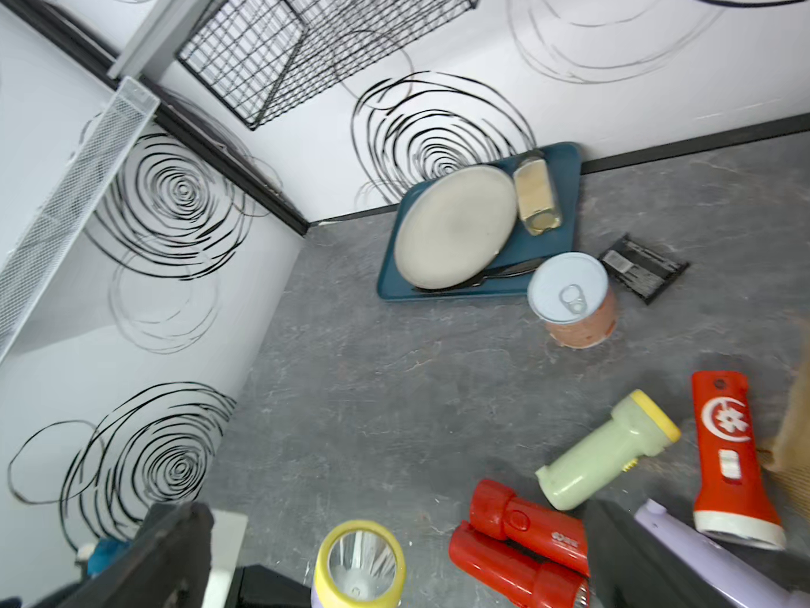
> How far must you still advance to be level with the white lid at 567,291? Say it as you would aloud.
two hundred ninety millimetres
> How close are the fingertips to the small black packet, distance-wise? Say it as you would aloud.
four hundred seven millimetres
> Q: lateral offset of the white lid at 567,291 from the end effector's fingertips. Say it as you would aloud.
one hundred sixty-five millimetres right
